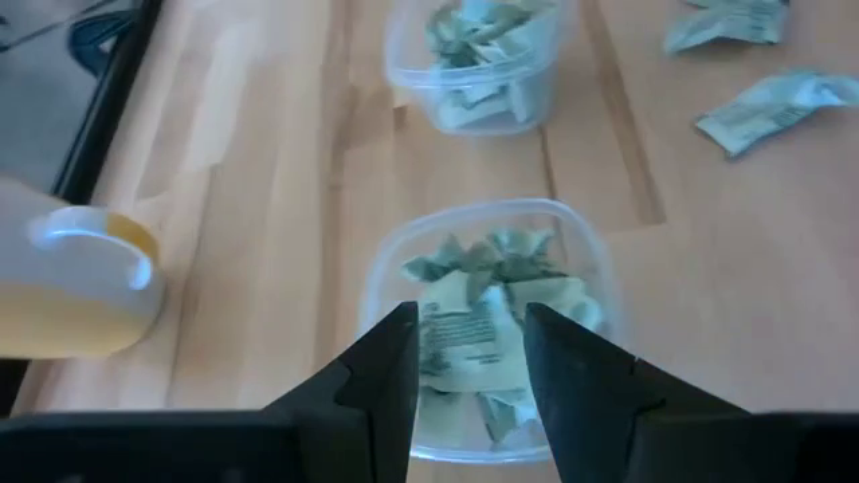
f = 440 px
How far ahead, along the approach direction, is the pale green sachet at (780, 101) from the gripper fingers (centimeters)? 9.1
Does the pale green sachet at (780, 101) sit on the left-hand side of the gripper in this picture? No
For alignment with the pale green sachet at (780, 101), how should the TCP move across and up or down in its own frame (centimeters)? right by 13.2 and up by 5.1
